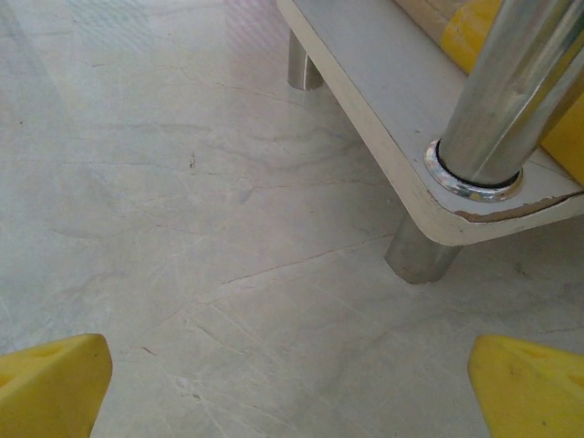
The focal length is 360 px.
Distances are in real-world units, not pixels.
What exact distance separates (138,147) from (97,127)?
36 millimetres

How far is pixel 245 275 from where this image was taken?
164mm

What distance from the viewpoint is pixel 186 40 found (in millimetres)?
292

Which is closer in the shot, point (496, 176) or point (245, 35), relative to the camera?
point (496, 176)

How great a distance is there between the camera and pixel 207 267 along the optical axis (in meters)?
0.166

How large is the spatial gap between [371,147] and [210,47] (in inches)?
8.17

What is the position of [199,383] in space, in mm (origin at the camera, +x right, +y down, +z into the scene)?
(-33, 62, 136)

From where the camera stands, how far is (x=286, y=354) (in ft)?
0.469

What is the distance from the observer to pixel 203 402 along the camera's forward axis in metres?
0.132

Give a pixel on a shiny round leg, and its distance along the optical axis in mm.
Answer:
(512, 90), 84 mm

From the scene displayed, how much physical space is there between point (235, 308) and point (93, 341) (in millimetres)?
73

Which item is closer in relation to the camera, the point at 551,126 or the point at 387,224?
the point at 551,126

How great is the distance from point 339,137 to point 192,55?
0.469 ft

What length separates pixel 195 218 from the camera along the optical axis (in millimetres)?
183

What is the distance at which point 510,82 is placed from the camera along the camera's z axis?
83 mm

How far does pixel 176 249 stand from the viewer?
0.172 m

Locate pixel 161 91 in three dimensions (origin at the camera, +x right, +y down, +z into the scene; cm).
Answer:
(-8.7, -9.0, 24.9)

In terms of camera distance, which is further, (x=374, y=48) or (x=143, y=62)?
(x=143, y=62)
